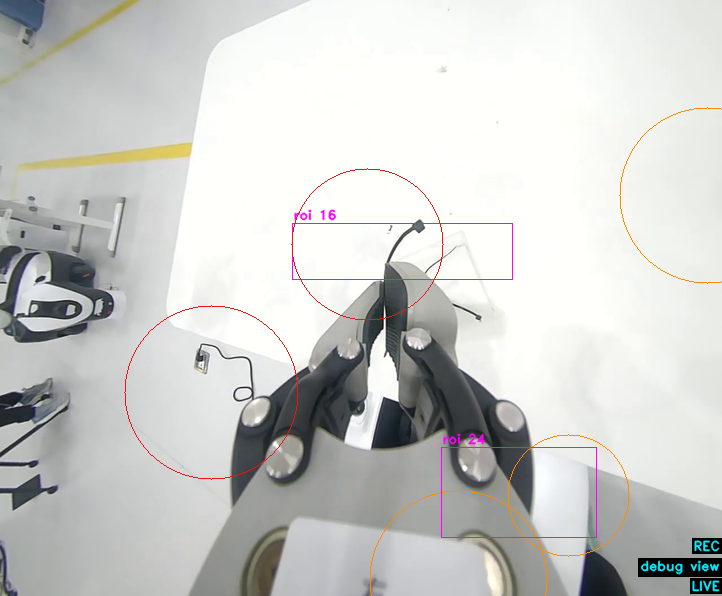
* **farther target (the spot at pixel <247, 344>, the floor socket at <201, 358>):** the floor socket at <201, 358>
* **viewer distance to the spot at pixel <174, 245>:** 1.7 meters
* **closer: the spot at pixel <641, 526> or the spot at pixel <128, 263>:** the spot at pixel <641, 526>
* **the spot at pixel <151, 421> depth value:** 1.6 meters
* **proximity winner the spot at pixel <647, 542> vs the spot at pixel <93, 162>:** the spot at pixel <647, 542>
